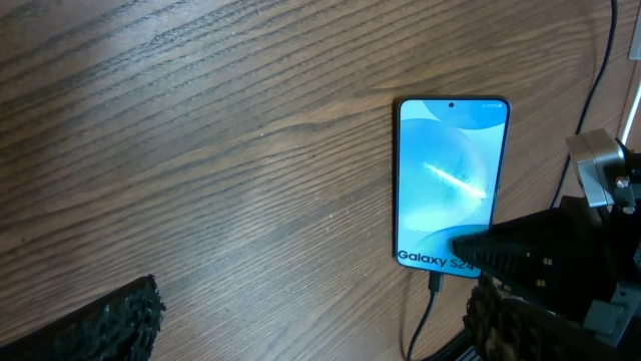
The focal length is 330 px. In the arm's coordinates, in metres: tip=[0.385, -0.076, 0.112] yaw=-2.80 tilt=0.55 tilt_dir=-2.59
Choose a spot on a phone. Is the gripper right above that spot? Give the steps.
Phone: pixel (451, 128)
Where the gripper would land: (215, 176)
Offset right in the picture ≈ 0.163 m
Offset up in the picture ≈ 0.020 m
Picture right, in the arm's axes = (cos(yaw), sin(yaw)) = (cos(-2.80), sin(-2.80)) = (-0.942, -0.335)
Picture up, in the arm's axes = (-sin(yaw), cos(yaw)) = (0.335, -0.942)
Move = offset right × picture right + offset up × picture up = 0.163 × (-0.942, -0.335) + 0.020 × (0.335, -0.942) = (-0.147, -0.073) m
Target = tip + move = (0.385, -0.076) + (-0.147, -0.073) = (0.238, -0.149) m
Distance to move = √((-0.147)² + (-0.073)²) = 0.164 m
Lined up (within 0.02 m)? 0.164 ≥ 0.02, so no
